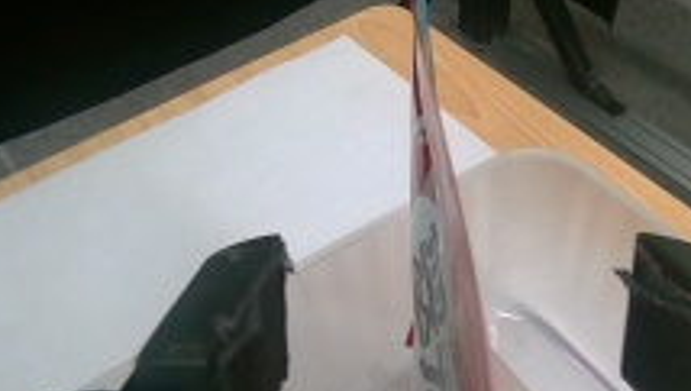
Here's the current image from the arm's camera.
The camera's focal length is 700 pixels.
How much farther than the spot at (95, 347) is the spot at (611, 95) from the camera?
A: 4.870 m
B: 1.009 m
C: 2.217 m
B
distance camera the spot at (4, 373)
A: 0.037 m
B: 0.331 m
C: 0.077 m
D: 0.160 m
B
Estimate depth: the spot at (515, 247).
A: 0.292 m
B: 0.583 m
A
